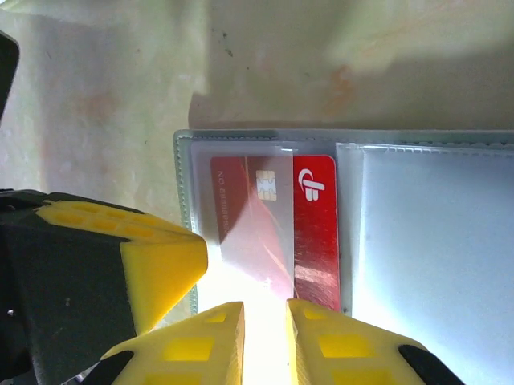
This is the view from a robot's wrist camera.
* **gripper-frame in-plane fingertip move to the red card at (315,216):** Right by 1.7cm, up by 2.1cm.
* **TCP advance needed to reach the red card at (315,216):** 2.2cm.
